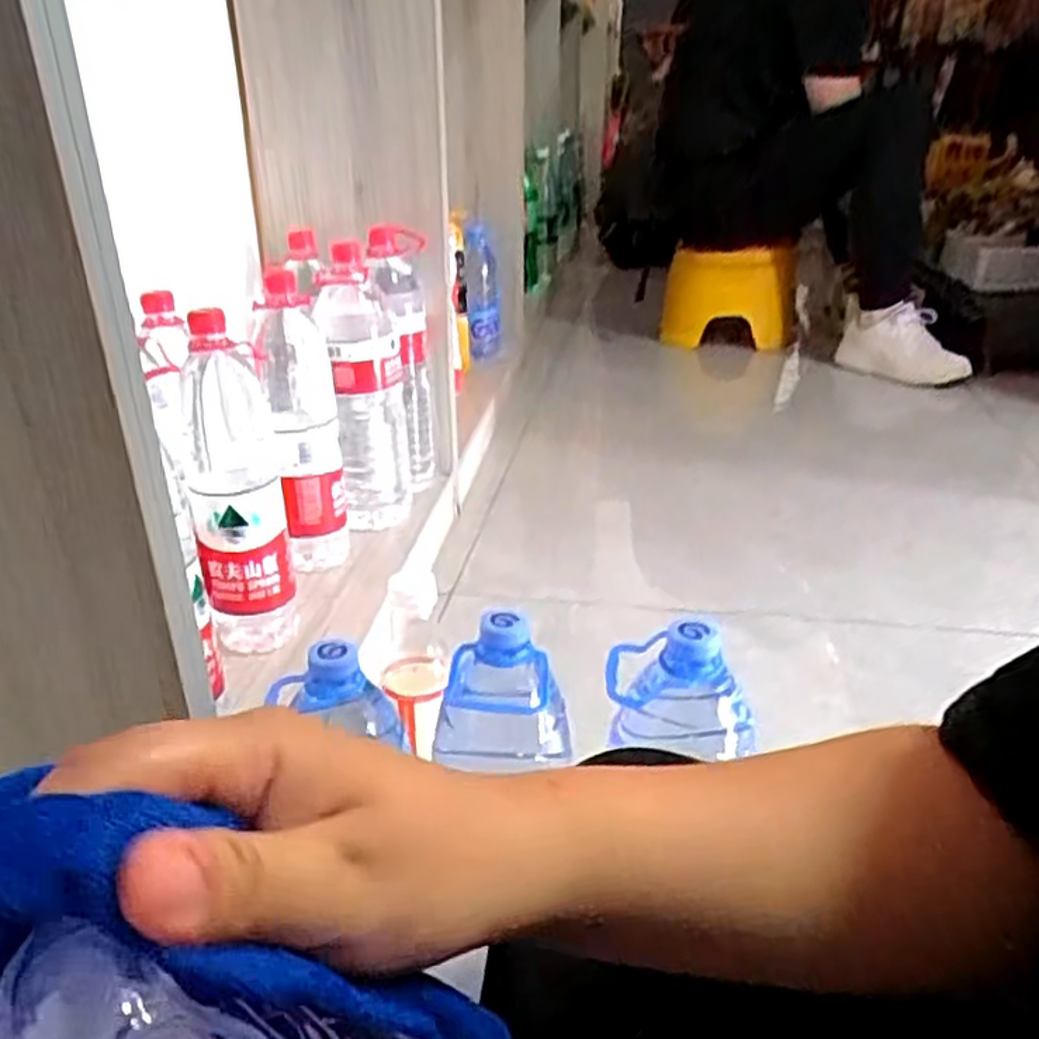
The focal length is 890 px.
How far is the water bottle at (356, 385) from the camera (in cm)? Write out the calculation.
Endpoints: (340, 241), (390, 529)
Real size ≈ 34.9 cm
Apparent size = √((390 - 340)² + (529 - 241)²) = 292 px
Distance = focal length · real size / apparent size = 890 · 34.9 / 292 = 106.4 cm
